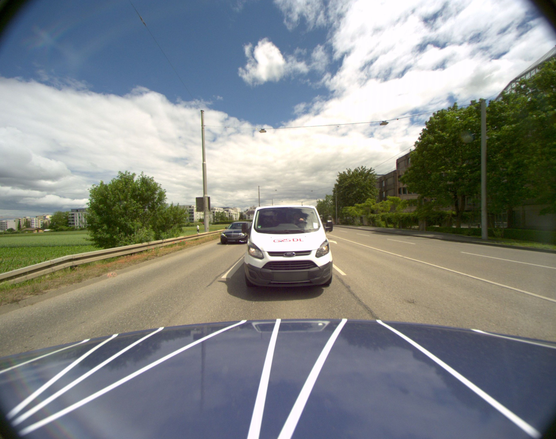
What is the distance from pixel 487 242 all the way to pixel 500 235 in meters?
3.42

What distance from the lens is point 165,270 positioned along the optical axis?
6.85 metres

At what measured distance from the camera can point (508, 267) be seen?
6.35 m

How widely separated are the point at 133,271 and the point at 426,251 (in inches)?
493

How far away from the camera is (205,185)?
1611 cm

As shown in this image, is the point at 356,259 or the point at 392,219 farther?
the point at 392,219

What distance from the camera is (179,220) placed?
1154 centimetres

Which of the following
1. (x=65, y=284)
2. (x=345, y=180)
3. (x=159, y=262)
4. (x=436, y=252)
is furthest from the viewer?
(x=345, y=180)

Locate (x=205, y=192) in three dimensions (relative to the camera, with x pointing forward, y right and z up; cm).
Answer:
(1606, -608, 242)

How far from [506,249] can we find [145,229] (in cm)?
1747

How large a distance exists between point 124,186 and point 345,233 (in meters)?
20.1

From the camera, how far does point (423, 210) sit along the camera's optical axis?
2069 cm

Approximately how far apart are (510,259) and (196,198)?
18.6 meters

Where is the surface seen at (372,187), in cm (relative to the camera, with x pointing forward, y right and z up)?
(4971, 2373, 865)

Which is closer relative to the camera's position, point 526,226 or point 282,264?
point 282,264

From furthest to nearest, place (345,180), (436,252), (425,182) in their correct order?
(345,180) > (425,182) > (436,252)

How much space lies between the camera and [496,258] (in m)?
8.00

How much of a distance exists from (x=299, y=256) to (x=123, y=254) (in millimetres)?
7049

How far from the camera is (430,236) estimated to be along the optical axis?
52.3ft

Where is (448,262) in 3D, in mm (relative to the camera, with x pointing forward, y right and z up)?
(7338, 6366, -1515)

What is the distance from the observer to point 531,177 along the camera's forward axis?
11.1m

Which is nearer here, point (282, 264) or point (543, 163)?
point (282, 264)

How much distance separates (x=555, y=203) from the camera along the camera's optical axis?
12096mm
